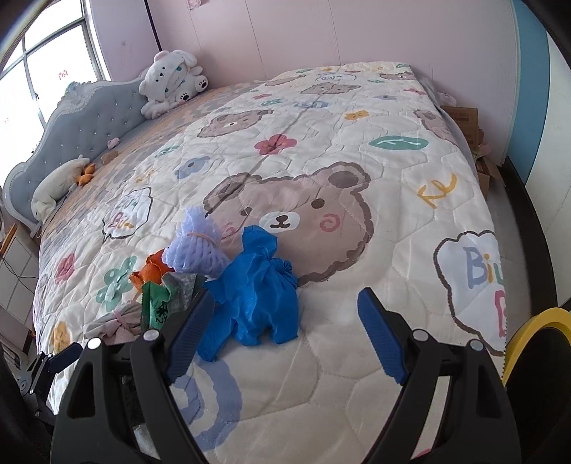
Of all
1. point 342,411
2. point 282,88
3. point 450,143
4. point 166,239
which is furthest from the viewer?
point 282,88

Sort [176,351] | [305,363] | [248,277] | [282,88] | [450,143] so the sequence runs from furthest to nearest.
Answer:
[282,88] > [450,143] > [248,277] > [305,363] > [176,351]

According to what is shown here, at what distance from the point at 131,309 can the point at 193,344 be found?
0.496 ft

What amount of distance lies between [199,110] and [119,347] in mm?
1320

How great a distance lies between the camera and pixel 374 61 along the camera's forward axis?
95.8cm

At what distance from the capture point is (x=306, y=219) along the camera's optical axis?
23.6 centimetres

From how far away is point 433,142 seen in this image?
0.993 ft

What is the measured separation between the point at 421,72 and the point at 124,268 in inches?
61.97

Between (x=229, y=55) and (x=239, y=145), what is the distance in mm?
1589

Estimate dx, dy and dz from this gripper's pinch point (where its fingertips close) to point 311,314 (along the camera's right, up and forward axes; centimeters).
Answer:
(1.9, -3.0, 3.7)

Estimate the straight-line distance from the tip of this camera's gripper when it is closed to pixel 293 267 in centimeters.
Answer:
7.3

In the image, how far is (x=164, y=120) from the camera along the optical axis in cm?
121.8

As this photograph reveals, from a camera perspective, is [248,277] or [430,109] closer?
[248,277]

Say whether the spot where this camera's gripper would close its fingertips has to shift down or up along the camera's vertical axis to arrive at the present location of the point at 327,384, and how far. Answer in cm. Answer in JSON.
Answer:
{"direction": "down", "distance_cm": 7.0}

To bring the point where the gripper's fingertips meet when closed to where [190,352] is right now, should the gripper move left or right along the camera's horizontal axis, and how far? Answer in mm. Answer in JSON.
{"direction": "left", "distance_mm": 43}

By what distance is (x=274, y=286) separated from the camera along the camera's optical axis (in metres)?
0.158

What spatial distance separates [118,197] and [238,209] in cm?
39.9

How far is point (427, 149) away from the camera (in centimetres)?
29.2

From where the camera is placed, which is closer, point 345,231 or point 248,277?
point 248,277

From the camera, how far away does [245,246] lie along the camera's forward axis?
197 mm

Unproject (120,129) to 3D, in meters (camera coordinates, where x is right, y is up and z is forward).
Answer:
(-1.456, 0.891, 1.348)

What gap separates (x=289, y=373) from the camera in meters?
0.134

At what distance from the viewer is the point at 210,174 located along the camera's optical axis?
0.367 meters

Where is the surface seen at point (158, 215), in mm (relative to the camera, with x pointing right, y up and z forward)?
(-213, 26, 320)

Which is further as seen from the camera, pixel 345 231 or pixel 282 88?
pixel 282 88

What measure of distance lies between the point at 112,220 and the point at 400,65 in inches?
58.04

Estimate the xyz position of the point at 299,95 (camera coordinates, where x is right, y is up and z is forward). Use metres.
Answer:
(0.048, 0.498, 0.689)
